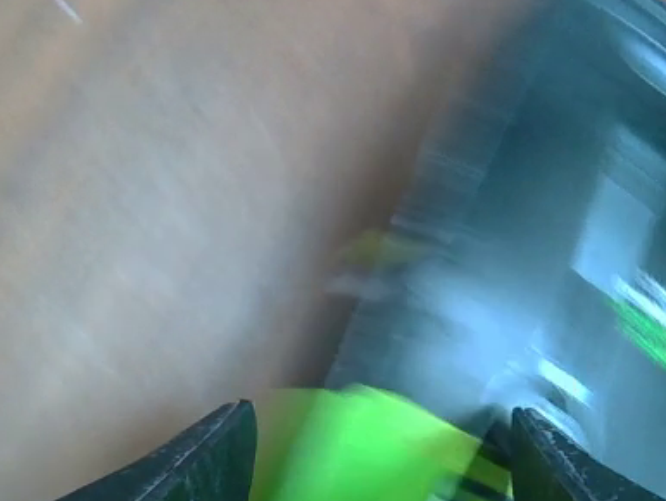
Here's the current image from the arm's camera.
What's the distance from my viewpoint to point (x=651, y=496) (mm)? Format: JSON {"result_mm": 88}
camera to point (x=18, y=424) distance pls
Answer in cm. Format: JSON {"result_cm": 16.8}
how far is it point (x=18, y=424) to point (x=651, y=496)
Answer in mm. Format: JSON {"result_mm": 144}
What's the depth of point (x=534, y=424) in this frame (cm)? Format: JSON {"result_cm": 12.5}
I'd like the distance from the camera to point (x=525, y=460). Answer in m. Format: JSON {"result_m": 0.124}
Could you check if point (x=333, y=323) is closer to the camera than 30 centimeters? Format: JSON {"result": true}
